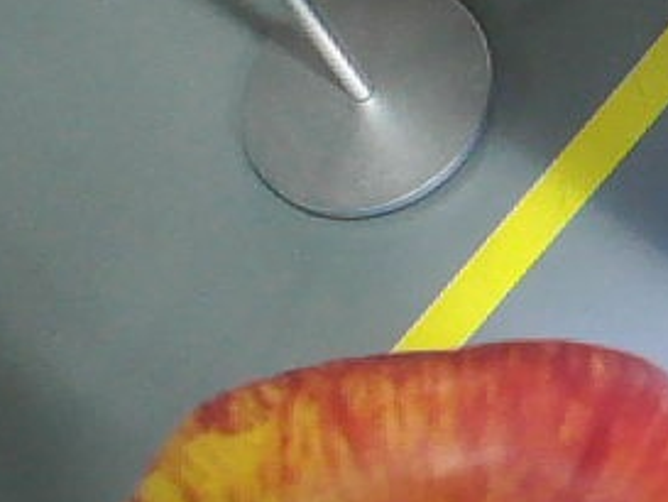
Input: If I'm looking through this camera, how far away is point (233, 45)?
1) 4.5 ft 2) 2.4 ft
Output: 1
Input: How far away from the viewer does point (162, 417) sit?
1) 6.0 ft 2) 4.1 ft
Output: 2
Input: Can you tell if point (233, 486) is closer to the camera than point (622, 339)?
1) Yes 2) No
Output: 1
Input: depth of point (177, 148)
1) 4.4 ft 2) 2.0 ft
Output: 1
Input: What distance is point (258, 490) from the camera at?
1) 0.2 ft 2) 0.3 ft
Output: 2
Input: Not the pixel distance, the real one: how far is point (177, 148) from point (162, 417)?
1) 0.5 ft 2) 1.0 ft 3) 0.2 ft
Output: 2
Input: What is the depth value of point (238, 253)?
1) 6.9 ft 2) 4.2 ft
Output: 2
